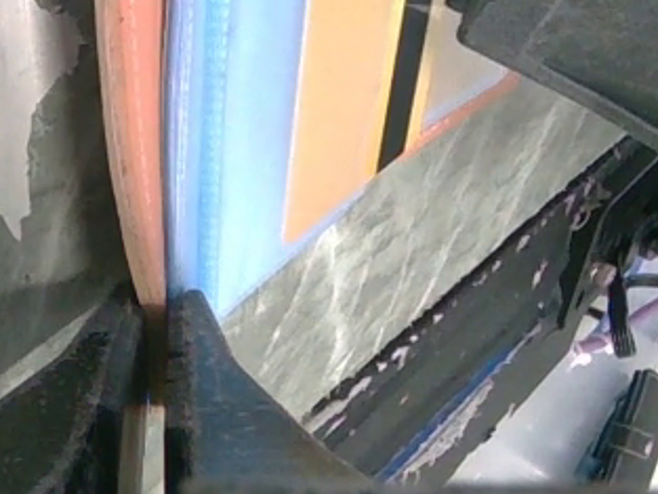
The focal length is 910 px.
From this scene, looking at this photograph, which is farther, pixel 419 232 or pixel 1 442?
pixel 419 232

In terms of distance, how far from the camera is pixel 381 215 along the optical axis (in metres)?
0.233

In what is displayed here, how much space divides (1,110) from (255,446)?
0.199 ft

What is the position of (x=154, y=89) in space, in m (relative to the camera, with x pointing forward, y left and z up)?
(0.118, 0.023, 0.021)

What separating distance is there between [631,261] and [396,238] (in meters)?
0.231

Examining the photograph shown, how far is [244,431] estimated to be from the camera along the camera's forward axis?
0.292 ft

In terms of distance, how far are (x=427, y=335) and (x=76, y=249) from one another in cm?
17.7

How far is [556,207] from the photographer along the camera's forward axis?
363mm

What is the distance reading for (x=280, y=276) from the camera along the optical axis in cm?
20.3

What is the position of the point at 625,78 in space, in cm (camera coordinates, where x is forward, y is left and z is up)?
(17.8, -5.5, 3.2)

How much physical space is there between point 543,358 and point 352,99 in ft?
1.011

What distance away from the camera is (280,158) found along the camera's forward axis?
0.493 feet

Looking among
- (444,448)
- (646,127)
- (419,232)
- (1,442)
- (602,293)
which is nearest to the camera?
(1,442)

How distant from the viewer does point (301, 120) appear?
15.1 cm

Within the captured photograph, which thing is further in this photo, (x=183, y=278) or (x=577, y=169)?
(x=577, y=169)

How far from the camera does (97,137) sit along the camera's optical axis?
13.4 cm

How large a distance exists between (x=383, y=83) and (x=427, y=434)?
198mm

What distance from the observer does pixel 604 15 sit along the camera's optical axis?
17.0 centimetres

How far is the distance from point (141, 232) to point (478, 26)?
0.259 feet

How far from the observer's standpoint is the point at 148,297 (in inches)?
5.44

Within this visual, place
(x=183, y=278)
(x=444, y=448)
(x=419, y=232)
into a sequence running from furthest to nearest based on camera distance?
(x=444, y=448)
(x=419, y=232)
(x=183, y=278)

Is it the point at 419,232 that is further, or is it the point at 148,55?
the point at 419,232

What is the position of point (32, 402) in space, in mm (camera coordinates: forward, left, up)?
(93, 31, -16)
